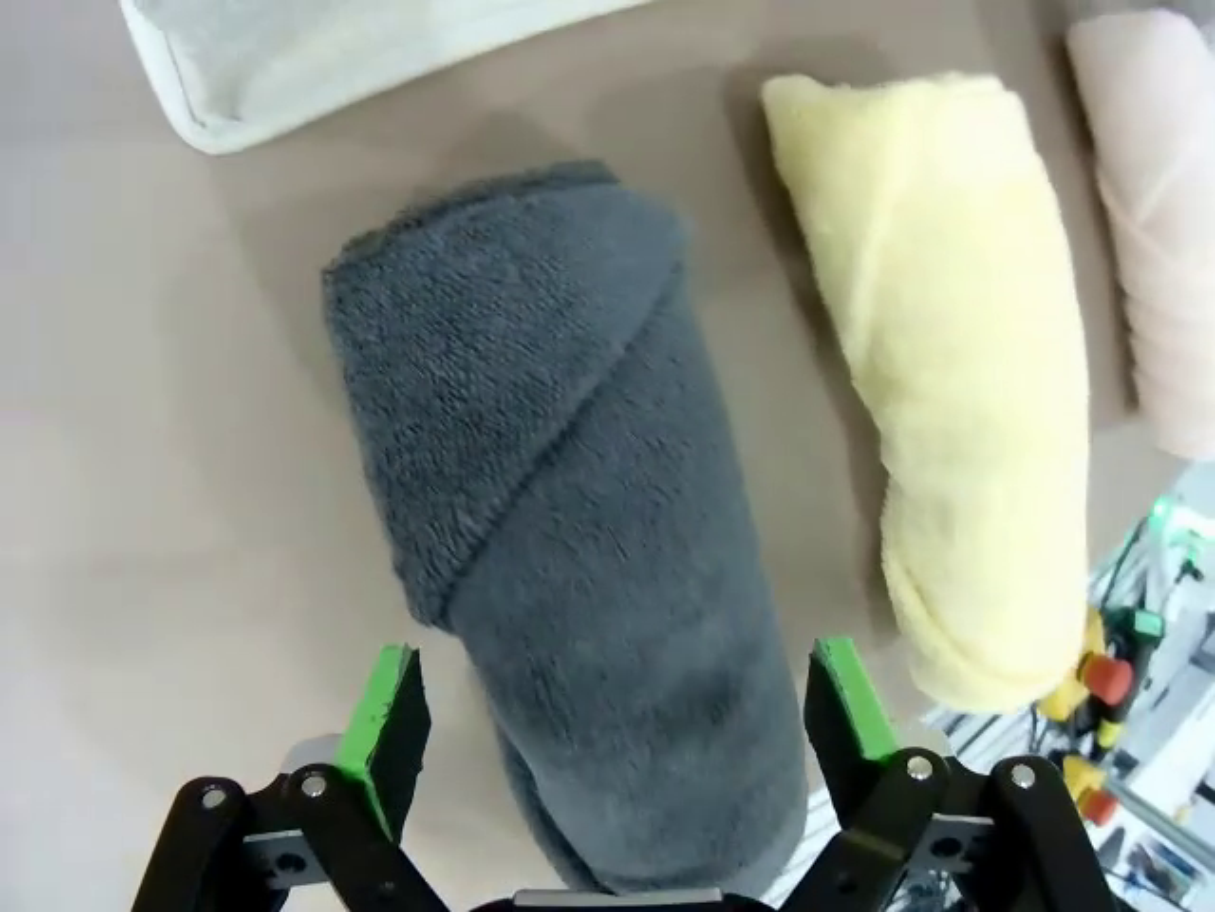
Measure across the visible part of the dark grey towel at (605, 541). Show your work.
Actual size ~ 8.2 cm
Opposite edges: (405, 593), (749, 505)
Size in pixels = sqrt((749 - 405)**2 + (593 - 505)**2) = 355 px
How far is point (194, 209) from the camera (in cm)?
15.8
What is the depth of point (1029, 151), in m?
0.158
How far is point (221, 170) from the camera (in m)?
0.158
